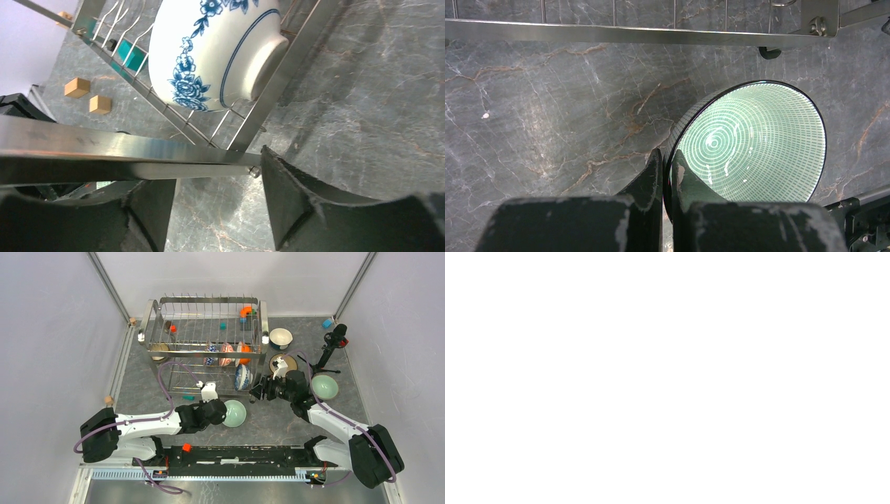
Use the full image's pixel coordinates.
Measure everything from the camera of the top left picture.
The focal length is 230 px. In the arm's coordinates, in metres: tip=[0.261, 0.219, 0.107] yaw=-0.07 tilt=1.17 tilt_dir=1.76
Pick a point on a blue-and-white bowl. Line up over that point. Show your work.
Blue-and-white bowl: pixel (210, 47)
Going straight down, the gripper lands at: (218, 152)
Offset right in the image ≈ 0.015 m (measured in the arm's xy plane; from this camera angle, the point appears left of the landing spot)
Offset up in the image ≈ 0.055 m
Image right, in the arm's axes = (cos(yaw), sin(yaw)) = (cos(-0.07), sin(-0.07)) = (0.998, -0.070)
Image up, in the arm's axes = (-sin(yaw), cos(yaw)) = (0.070, 0.998)
Move = offset right × image right + offset up × image up = 0.015 × (0.998, -0.070) + 0.055 × (0.070, 0.998) = (0.019, 0.054) m
New position = tip + move = (0.261, 0.219) + (0.019, 0.054) = (0.280, 0.273) m
Distance to move = √(0.019² + 0.054²) = 0.057 m
Already lined up (within 0.02 m)? 0.057 ≥ 0.02, so no
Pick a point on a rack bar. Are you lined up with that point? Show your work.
Rack bar: pixel (131, 150)
Going straight down, the gripper lands at: (218, 152)
Offset right in the image ≈ 0.001 m
Offset up in the image ≈ -0.005 m
Image right, in the arm's axes = (cos(yaw), sin(yaw)) = (cos(-0.07), sin(-0.07)) = (0.998, -0.070)
Image up, in the arm's axes = (-sin(yaw), cos(yaw)) = (0.070, 0.998)
Move = offset right × image right + offset up × image up = 0.001 × (0.998, -0.070) + (-0.005) × (0.070, 0.998) = (0.001, -0.005) m
New position = tip + move = (0.261, 0.219) + (0.001, -0.005) = (0.262, 0.214) m
Distance to move = √(0.001² + (-0.005)²) = 0.005 m
Lined up (within 0.02 m)? 0.005 < 0.02, so yes
